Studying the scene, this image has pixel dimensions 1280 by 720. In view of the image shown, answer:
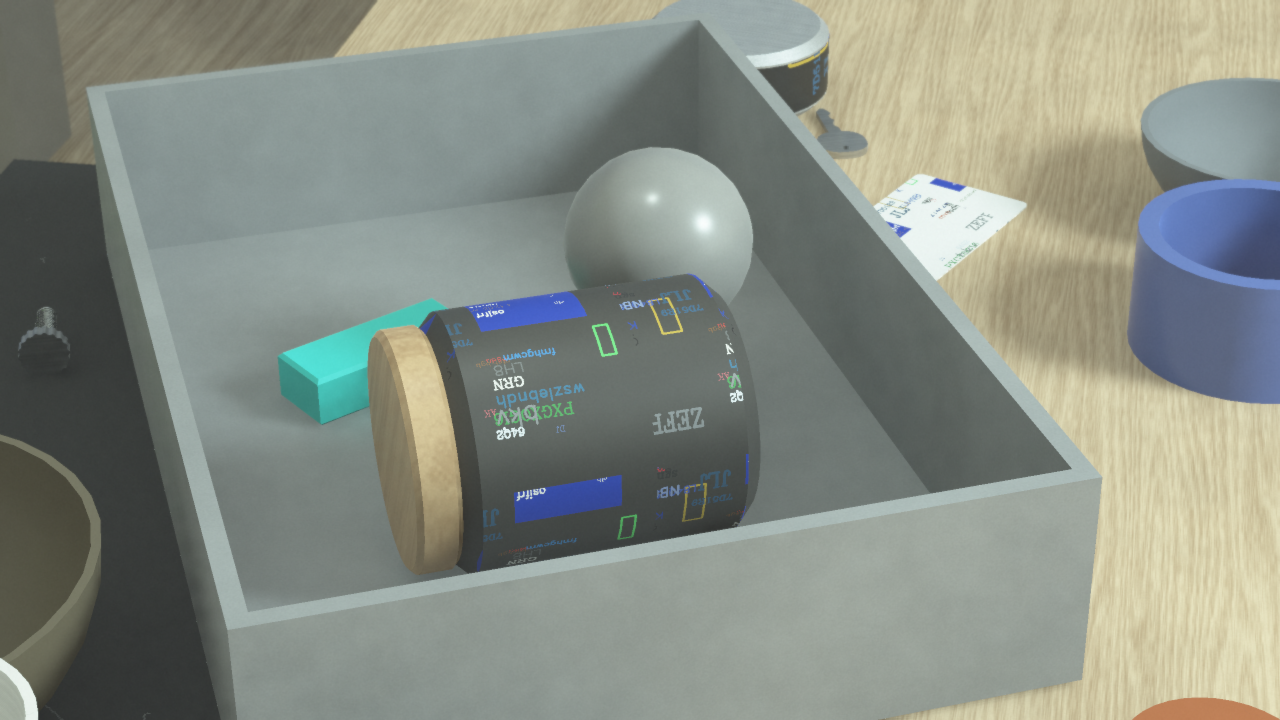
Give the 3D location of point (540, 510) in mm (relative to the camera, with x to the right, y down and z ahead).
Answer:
(-31, 47, 787)

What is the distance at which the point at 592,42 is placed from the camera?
1.045m

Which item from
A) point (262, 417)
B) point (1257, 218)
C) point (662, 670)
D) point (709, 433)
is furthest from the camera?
point (1257, 218)

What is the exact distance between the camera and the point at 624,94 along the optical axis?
1.061 metres

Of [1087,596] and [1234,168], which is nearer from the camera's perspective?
[1087,596]

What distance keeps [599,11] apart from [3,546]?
55.3cm

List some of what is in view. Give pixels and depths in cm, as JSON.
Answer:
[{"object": "ball", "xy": [658, 223], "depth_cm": 85.5}, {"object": "jar", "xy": [563, 424], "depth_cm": 78.2}]

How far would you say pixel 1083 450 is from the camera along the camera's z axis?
90.3 centimetres

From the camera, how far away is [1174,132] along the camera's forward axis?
3.537 feet

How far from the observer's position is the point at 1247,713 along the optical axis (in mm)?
740

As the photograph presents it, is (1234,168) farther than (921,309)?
Yes

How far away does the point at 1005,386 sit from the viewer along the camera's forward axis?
791 mm

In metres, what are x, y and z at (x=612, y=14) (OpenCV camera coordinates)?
(-0.014, -0.174, 1.262)

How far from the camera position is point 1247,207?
98.2 centimetres

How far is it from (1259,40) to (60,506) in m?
0.687

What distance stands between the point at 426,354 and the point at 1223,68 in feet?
1.813

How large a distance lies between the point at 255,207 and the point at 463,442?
0.293 meters

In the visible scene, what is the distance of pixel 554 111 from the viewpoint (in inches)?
41.53
